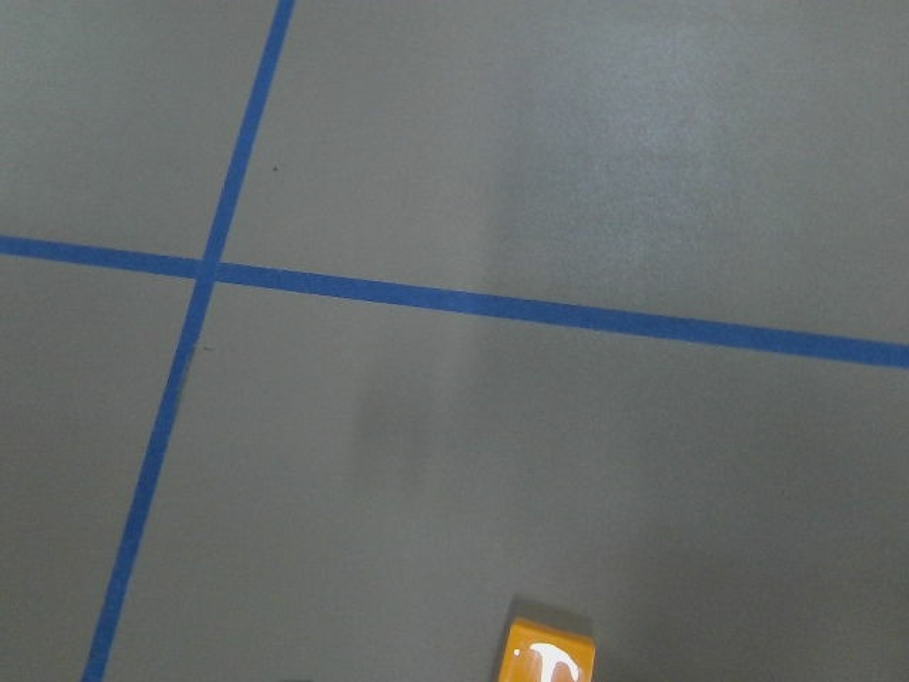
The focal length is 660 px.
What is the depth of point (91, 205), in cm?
34.0
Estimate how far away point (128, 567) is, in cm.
28.9
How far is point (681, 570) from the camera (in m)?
0.254
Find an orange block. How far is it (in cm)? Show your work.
Position in the image: (541, 654)
Edges: (504, 650), (594, 650)
Apparent size = 594 - 504 = 90 px
Physical size: about 3.2 cm
Distance from the camera = focal length * physical size / apparent size = 660 * 3.2 / 90 = 23.5 cm
